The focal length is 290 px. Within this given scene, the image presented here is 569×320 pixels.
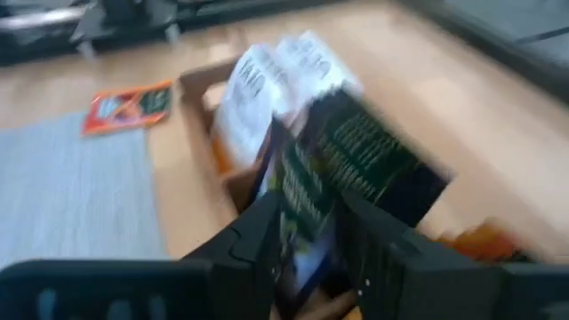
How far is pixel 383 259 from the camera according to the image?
69mm

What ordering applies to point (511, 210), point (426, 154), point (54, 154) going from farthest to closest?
point (54, 154) → point (426, 154) → point (511, 210)

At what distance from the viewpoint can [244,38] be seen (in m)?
0.36

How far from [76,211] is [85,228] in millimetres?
21

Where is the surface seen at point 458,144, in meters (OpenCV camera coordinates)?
(0.128, -0.012, 0.210)

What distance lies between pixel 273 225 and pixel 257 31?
349 mm

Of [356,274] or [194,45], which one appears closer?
[356,274]

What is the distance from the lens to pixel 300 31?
0.36m

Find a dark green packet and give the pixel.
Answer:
[308, 204]

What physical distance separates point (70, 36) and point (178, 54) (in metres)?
0.16

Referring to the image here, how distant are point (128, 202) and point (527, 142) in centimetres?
28.9

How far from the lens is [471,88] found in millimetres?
251

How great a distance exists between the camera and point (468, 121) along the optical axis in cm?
22.4

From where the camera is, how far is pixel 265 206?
0.287 feet

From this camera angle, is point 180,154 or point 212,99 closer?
point 180,154

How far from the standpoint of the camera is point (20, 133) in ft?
0.90

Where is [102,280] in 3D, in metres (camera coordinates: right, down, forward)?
(-0.021, 0.014, 0.033)

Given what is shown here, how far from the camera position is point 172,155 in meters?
0.23
